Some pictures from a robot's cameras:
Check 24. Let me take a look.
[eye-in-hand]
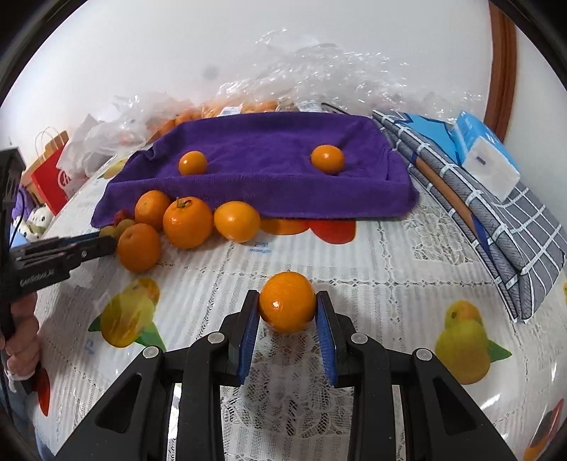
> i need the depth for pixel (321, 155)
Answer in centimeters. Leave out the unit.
21.3
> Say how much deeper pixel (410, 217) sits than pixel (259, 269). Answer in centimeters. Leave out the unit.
2.8
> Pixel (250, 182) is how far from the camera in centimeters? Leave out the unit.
17.2
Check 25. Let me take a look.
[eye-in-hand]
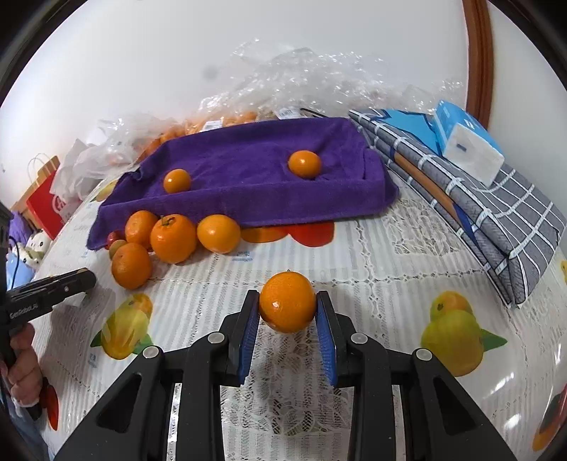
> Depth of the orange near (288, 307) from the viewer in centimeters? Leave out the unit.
10.2
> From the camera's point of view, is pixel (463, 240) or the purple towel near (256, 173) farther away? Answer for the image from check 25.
purple towel near (256, 173)
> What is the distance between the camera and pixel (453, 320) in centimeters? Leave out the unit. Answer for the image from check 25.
11.2
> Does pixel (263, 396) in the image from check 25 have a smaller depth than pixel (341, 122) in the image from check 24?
Yes
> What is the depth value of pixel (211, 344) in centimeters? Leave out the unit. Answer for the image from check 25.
7.1
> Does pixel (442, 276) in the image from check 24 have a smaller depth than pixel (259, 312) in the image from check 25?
No
